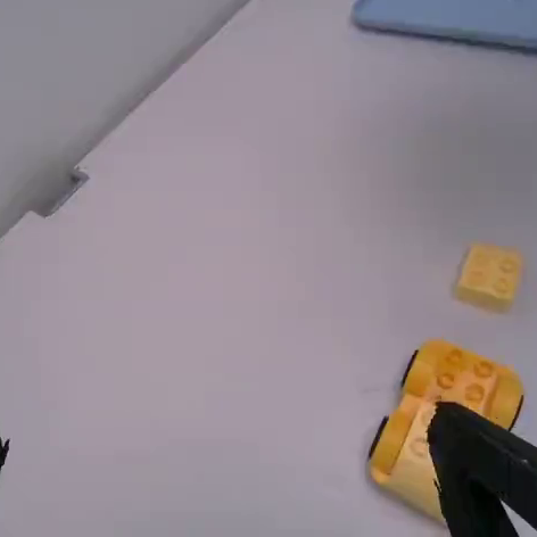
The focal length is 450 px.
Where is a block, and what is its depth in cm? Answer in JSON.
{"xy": [489, 280], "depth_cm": 28.7}
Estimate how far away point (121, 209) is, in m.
0.436
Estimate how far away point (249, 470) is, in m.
0.277
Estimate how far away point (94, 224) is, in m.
0.434
